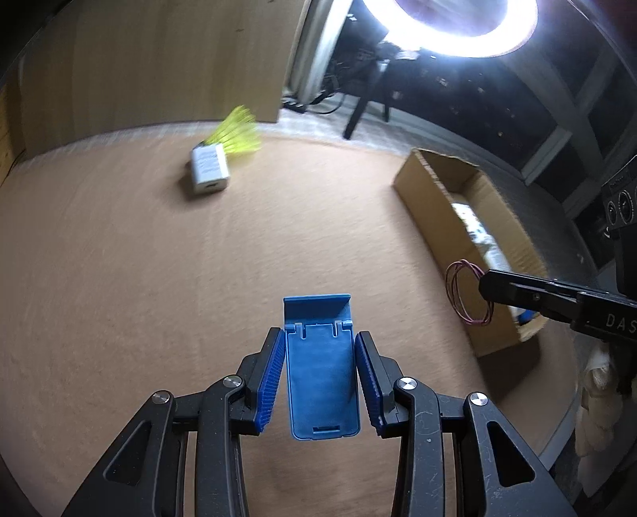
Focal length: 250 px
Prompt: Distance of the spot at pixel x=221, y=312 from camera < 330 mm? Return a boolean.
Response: true

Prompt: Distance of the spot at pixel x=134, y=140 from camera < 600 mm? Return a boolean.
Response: true

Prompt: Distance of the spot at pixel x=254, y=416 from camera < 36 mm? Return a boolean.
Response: false

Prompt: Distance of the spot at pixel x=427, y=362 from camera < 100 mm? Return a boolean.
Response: false

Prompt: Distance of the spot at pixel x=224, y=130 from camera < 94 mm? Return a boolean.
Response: false

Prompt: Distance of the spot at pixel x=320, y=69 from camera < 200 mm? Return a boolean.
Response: false

